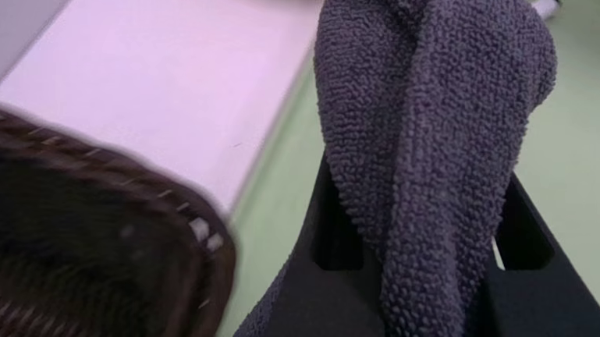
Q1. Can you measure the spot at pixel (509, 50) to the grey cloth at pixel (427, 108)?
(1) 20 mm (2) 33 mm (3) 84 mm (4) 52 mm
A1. 1

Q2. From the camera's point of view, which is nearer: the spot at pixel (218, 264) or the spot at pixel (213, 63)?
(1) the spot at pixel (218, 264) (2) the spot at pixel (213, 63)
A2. 1

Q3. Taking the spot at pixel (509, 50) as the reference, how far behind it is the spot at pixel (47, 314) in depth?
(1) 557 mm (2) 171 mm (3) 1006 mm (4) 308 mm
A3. 2

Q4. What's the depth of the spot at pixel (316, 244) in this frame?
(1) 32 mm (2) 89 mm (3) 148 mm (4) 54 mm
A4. 2

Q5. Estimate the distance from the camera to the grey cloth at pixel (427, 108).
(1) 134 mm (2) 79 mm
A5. 2

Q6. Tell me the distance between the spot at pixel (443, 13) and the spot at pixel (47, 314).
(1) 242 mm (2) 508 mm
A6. 1

